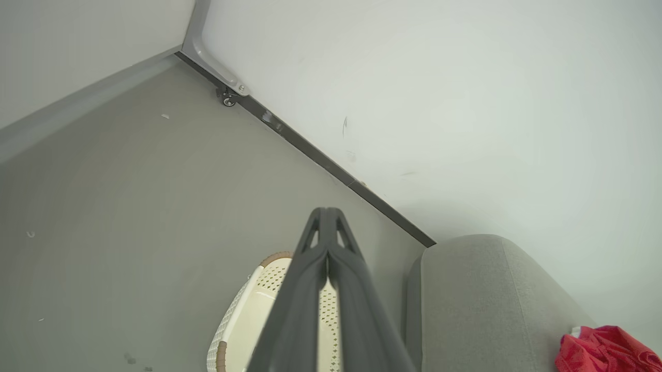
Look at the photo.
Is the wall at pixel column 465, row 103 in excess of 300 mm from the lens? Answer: Yes.
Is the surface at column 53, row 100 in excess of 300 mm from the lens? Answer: Yes.
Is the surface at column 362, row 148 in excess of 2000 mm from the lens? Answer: No.
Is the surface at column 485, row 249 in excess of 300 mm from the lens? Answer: Yes.
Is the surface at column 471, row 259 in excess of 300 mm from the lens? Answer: Yes.
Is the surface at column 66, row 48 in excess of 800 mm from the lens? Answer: No.
